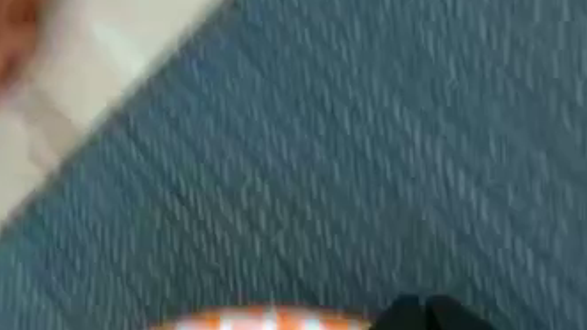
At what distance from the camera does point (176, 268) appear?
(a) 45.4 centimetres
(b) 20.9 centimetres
b
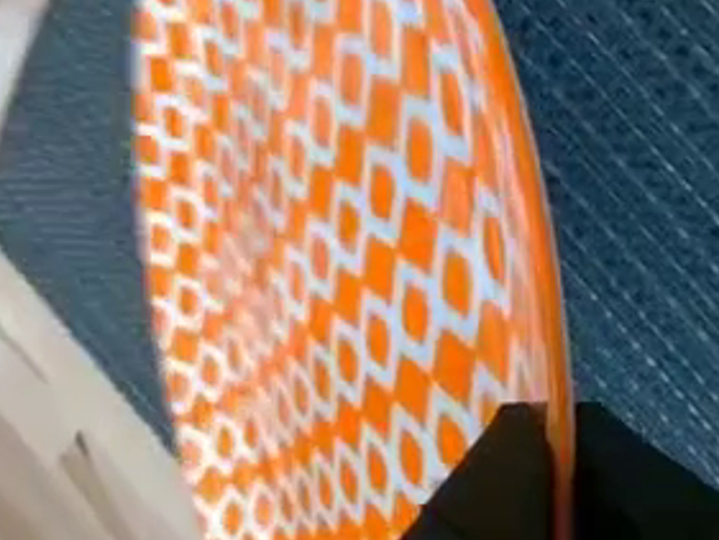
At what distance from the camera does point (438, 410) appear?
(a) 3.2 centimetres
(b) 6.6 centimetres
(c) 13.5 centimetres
c
